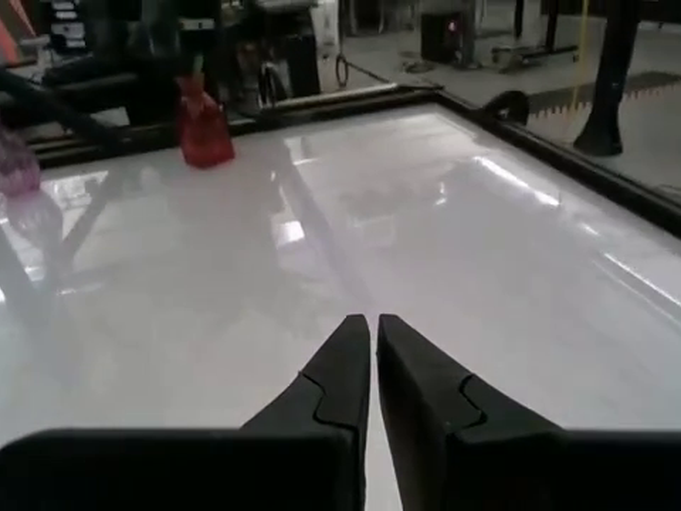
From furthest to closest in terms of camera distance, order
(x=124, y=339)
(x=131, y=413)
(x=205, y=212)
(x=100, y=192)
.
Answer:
(x=100, y=192) → (x=205, y=212) → (x=124, y=339) → (x=131, y=413)

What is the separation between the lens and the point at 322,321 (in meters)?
0.31

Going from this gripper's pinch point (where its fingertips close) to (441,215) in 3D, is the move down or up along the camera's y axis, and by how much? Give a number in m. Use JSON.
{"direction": "up", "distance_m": 0.056}

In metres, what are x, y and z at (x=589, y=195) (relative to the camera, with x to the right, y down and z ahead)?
(0.231, -0.056, 0.428)

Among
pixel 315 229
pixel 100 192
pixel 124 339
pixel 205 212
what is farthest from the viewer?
pixel 100 192

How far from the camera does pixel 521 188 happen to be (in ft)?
1.50

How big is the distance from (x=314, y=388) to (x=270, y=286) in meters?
0.29

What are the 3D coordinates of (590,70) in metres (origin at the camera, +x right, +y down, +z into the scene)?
(2.169, -1.606, 3.990)

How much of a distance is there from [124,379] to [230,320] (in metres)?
0.08

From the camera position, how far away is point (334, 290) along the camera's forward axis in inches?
13.36

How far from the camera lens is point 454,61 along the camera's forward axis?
15.983 ft

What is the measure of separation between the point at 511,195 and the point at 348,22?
19.849ft

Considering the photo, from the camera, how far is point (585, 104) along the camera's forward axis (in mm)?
3301

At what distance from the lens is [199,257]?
39.8cm

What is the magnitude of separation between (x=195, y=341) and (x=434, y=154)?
1.223 feet

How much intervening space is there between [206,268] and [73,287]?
111 millimetres

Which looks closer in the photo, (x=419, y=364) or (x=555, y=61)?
(x=419, y=364)

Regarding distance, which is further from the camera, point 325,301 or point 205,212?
point 205,212

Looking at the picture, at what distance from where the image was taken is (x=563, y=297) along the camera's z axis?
1.012 feet

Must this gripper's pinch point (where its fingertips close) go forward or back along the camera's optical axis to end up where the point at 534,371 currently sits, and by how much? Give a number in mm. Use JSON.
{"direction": "forward", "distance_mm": 148}

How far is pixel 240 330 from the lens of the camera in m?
0.31

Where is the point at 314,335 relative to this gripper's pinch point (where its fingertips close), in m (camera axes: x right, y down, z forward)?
(-0.026, 0.033, 0.189)

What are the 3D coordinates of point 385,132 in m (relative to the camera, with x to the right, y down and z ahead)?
(0.062, -0.171, 0.640)

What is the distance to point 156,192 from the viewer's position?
1.759 ft

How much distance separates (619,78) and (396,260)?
9.274ft

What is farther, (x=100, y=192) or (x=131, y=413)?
(x=100, y=192)

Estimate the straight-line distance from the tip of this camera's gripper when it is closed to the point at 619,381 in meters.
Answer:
0.20
